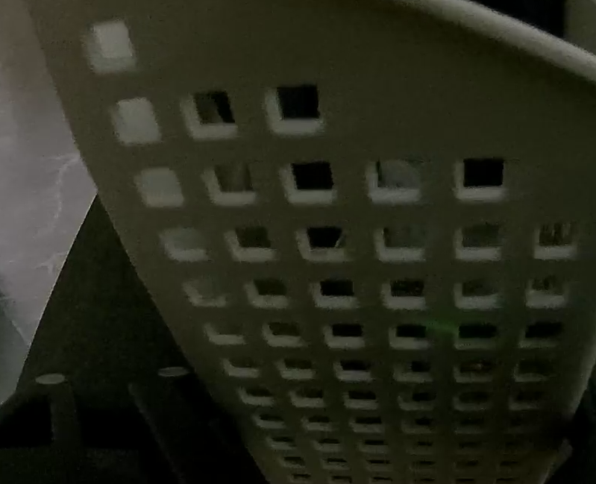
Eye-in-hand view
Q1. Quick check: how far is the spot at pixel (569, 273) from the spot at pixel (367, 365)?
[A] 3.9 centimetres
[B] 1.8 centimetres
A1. [A]

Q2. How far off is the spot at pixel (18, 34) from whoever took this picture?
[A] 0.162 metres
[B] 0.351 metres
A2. [B]

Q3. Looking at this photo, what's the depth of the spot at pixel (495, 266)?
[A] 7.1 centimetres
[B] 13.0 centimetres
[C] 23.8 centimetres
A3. [A]

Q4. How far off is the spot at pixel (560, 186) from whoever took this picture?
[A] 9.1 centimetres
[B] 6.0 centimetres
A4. [B]

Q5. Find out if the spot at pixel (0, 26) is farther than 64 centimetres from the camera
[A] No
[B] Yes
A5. [A]

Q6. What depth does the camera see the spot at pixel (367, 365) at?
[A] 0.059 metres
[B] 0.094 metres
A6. [B]

